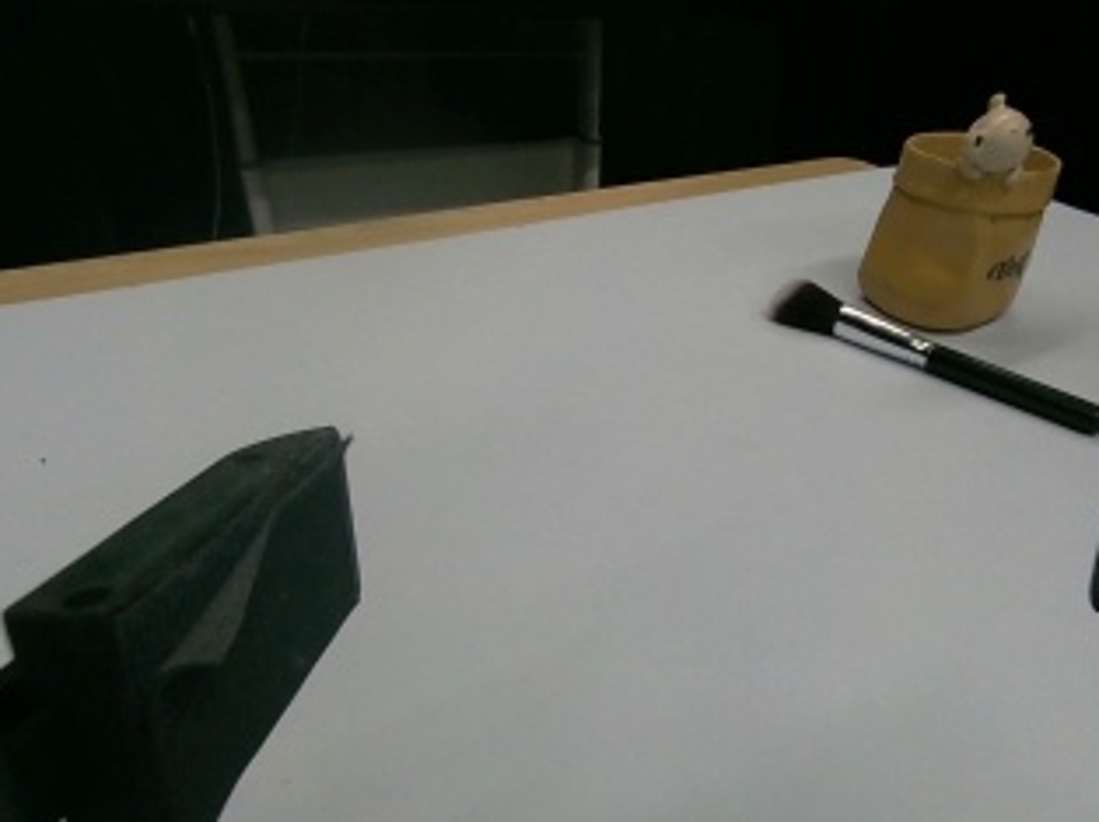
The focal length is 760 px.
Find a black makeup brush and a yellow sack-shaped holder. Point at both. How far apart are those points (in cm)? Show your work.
Black makeup brush: at (810, 309), depth ≈ 35.8 cm
Yellow sack-shaped holder: at (953, 236), depth ≈ 34.5 cm
Gap across the image ≈ 7.1 cm
Depth gap = 35.8 − 34.5 = 1.3 cm
Total distance = √(gap across the image² + depth gap²) = √(7.1² + 1.3²) = 7.2 cm
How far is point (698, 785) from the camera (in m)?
0.172
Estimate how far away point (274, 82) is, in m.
1.505
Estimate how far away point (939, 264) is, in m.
0.352
